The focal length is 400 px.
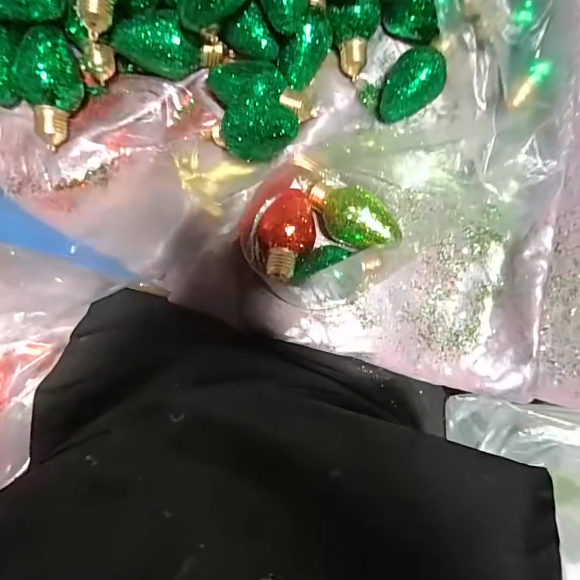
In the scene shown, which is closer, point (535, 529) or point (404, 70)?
point (535, 529)

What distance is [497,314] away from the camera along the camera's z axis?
1.324ft

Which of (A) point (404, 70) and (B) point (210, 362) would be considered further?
(A) point (404, 70)

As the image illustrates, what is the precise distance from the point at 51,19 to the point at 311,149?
0.242 meters

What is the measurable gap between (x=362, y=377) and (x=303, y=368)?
6.2 cm

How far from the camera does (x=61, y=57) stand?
340 mm

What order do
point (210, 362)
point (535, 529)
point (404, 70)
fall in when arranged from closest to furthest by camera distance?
point (535, 529), point (210, 362), point (404, 70)

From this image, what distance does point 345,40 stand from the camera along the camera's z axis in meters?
0.377

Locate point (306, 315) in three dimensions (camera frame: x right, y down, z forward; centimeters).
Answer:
(1.6, 2.5, 38.3)

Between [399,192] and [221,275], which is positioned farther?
[399,192]

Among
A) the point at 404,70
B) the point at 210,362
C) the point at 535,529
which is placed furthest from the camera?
the point at 404,70

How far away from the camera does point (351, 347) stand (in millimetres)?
387

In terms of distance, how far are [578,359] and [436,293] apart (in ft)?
0.555

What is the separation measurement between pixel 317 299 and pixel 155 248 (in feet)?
0.521

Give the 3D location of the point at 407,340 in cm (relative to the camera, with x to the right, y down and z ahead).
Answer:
(11.6, 5.0, 39.2)

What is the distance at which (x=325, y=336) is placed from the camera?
0.385m

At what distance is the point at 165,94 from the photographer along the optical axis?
0.380 meters

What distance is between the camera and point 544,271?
1.280 ft

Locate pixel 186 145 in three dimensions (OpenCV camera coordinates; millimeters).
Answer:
(-100, -140, 385)

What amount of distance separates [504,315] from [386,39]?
0.314m

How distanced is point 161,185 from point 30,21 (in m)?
0.159

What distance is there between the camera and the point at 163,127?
0.382m

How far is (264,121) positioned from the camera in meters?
0.308
